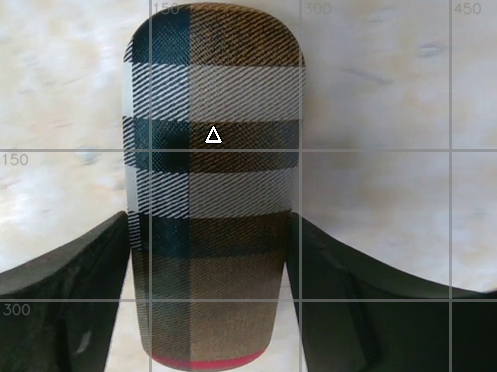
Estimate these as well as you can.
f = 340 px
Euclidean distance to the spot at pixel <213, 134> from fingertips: 0.050 m
